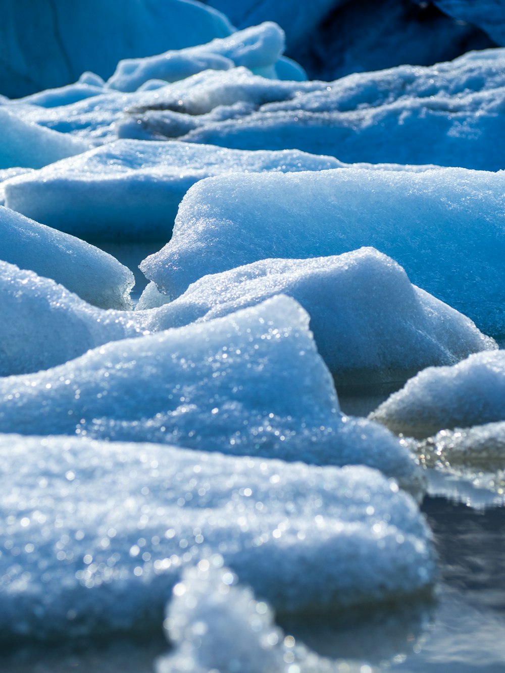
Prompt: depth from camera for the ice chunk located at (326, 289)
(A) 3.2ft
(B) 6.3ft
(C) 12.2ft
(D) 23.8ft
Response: (C)

